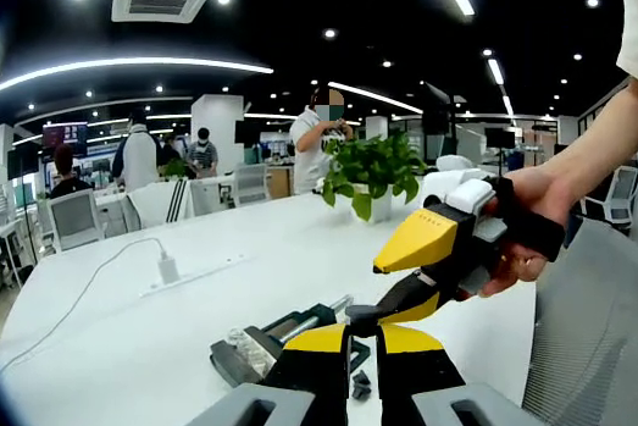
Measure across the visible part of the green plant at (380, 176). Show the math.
Actual size ≈ 28.6 cm
Edges: (324, 183), (414, 173)
Size in pixels = sqrt((414 - 324)^2 + (183 - 173)^2) = 91 px
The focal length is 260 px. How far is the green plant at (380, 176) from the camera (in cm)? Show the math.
Depth = focal length * actual size / size in pixels = 260 * 28.6 / 91 = 81.7 cm
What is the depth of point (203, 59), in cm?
284.5
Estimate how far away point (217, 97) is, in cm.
451.0
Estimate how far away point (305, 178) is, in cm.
157.8
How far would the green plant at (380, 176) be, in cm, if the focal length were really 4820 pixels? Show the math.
Depth = focal length * actual size / size in pixels = 4820 * 28.6 / 91 = 1514.9 cm
